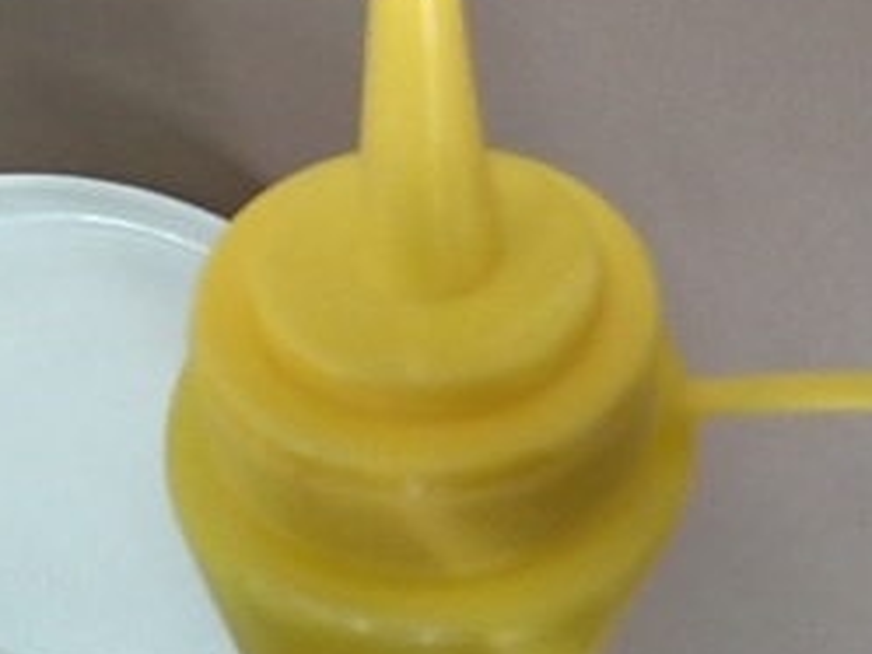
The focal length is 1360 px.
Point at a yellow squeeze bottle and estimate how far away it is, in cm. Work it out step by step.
Position in the image: (428, 421)
Opposite edges: (173, 410), (640, 581)
Apparent span = √((640 − 173)² + (581 − 410)²) = 497 px
True span ≈ 3.9 cm
Depth = focal length × true span / apparent span = 1360 × 3.9 / 497 = 10.7 cm
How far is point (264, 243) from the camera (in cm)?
10.5
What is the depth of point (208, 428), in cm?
10.2
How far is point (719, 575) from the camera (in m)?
0.407
